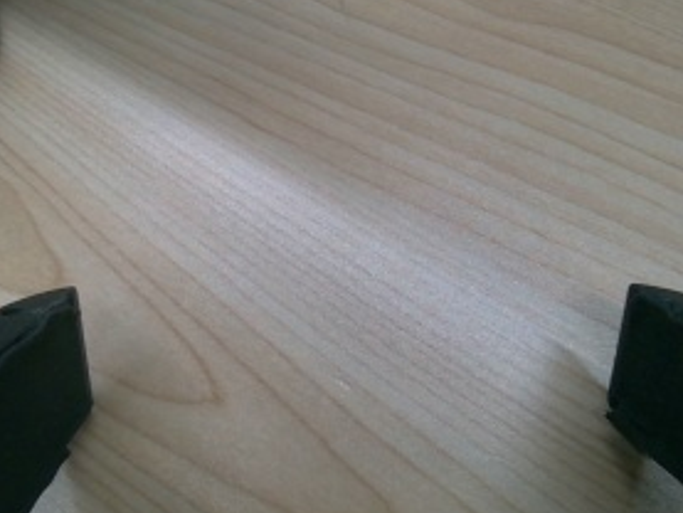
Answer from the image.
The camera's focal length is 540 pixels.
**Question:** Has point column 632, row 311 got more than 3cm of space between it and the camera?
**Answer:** Yes

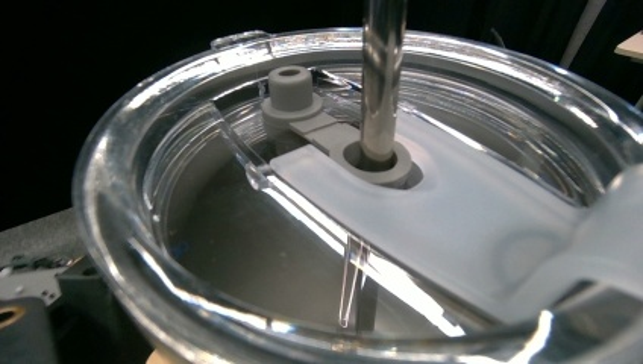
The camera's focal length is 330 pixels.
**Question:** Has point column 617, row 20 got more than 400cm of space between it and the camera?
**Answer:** No

